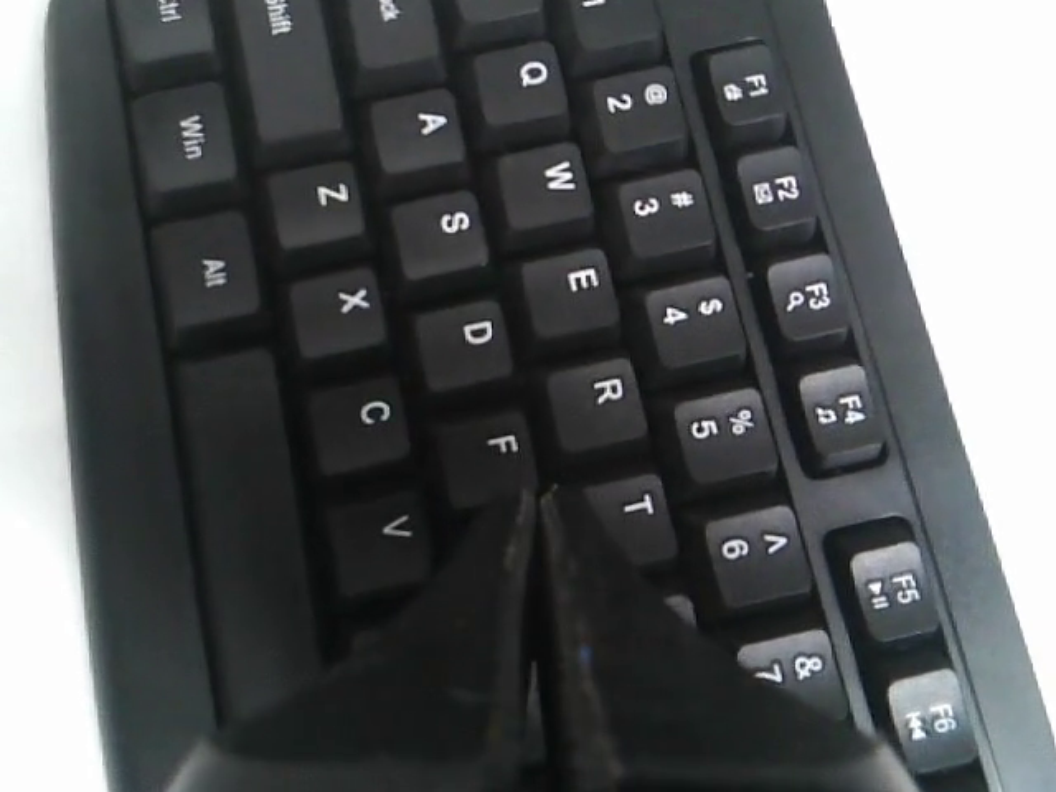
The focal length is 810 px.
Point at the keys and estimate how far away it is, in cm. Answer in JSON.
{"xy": [479, 215], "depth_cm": 13.6}
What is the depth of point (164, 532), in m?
0.131
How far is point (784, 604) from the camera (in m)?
0.127
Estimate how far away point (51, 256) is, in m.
0.153
